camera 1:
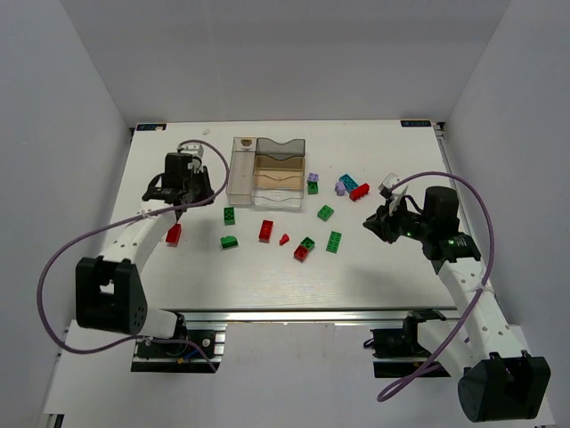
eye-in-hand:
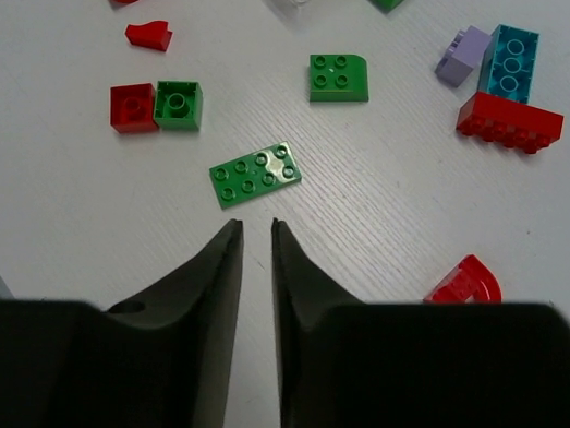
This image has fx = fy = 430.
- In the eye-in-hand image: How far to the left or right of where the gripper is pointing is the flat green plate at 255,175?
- Left: 9 millimetres
